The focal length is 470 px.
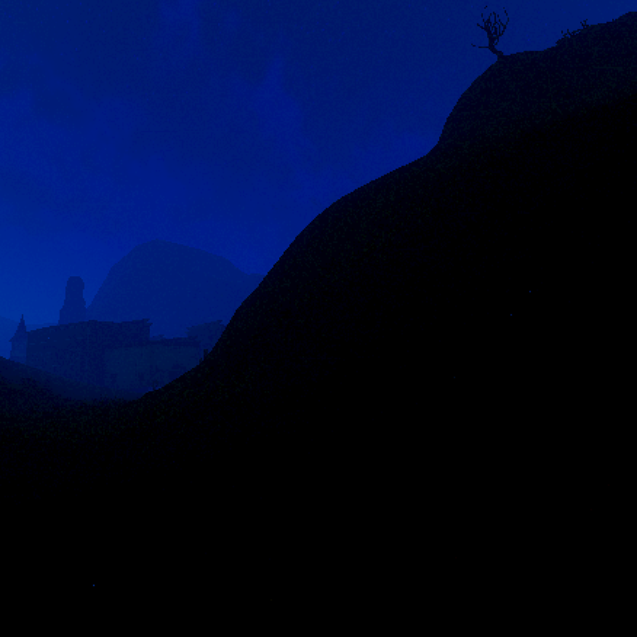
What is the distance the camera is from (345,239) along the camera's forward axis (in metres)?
19.5

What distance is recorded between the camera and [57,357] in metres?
75.6

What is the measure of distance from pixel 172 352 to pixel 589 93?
6388 cm

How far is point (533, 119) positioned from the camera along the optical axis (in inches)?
845

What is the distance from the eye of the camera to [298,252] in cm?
2228

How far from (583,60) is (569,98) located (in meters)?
4.90

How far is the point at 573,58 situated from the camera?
25818 mm

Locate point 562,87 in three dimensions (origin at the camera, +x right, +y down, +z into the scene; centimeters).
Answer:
(1301, -1236, 2406)

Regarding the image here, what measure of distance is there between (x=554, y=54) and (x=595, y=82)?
17.5 ft

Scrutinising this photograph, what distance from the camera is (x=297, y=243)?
2355cm

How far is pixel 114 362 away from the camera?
72292 mm

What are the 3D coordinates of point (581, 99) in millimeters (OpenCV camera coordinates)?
(12620, -10570, 21703)

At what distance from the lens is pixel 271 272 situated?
2308 centimetres

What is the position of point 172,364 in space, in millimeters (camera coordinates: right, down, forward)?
(-22501, 6819, 72093)

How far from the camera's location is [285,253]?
23.7 metres

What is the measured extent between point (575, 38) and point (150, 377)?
62.7 metres
